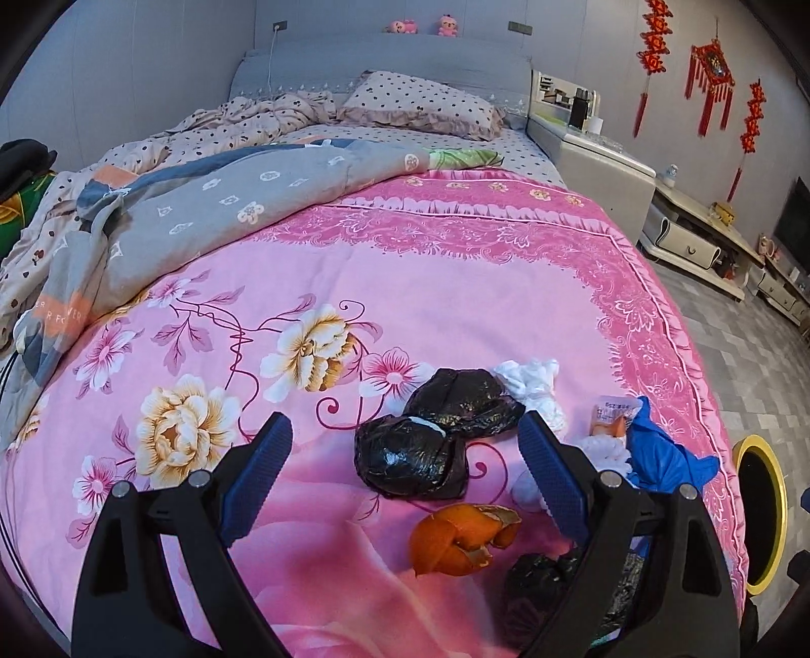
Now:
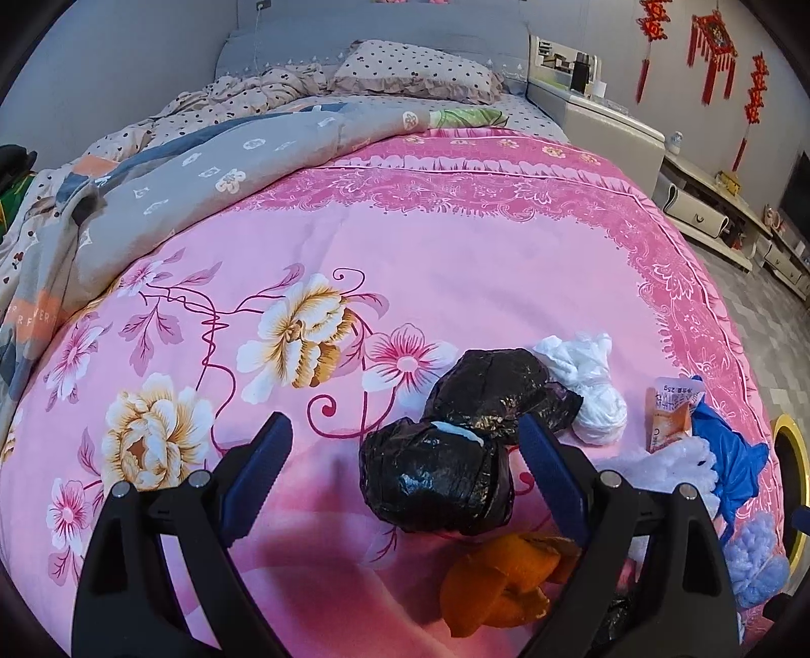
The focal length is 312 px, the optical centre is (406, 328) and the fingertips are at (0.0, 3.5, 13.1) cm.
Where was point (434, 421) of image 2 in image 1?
[410, 416]
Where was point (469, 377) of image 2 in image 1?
[437, 387]
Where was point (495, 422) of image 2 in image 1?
[455, 420]
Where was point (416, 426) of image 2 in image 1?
[396, 418]
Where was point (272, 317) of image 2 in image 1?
[288, 336]
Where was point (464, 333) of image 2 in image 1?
[441, 356]
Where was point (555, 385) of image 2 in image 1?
[507, 398]
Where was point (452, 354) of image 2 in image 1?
[430, 372]
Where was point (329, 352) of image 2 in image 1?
[335, 365]
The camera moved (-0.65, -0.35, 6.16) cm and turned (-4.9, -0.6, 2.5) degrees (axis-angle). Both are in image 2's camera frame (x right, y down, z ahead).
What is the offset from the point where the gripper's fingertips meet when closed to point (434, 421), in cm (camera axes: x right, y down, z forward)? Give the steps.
In image 1: (410, 416)
Lens distortion: small
Without the rotation = (410, 416) rotated by (4.9, 0.6, -2.5) degrees = (416, 388)
Parallax in y = 388 - 421 = -33 px
Pixels from centre = 388 - 328 = 60 px
Depth = (focal length · move down - pixels from centre · move ahead) / parallax = (312 · (-0.35) - 60 · 6.16) / (-33) = (-109.2 - 369.6) / (-33) = -478.8 / (-33) = 14.5 cm
Right of the camera ≈ 1.4 cm
Down from the camera ≈ 4.5 cm
From the fingertips = (right, down, depth) - fingertips = (1.4, 4.5, 14.5) - (0.0, 3.5, 13.1) = (1.4, 1.0, 1.4) cm
Is that point where the fingertips would close? maybe
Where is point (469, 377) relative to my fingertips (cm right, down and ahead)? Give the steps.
In image 1: (437, 387)
Lens distortion: small
Without the rotation = (437, 387) rotated by (4.9, 0.6, -2.5) degrees = (442, 358)
Parallax in x = 442 - 469 = -27 px
Pixels from centre = 442 - 406 = 36 px
Depth = (focal length · move right - pixels from centre · move ahead) / parallax = (312 · (-0.65) - 36 · 6.16) / (-27) = (-202.8 - 221.76) / (-27) = -424.56 / (-27) = 15.7 cm
Right of the camera = (x - centre x) · depth / focal length = (469 - 406) · 15.7 / 312 = 3.2 cm
Down from the camera = (y - centre y) · depth / focal length = (377 - 328) · 15.7 / 312 = 2.5 cm
From the fingertips = (right, down, depth) - fingertips = (3.2, 2.5, 15.7) - (0.0, 3.5, 13.1) = (3.2, -1.0, 2.6) cm
Is that point where the fingertips would close? no
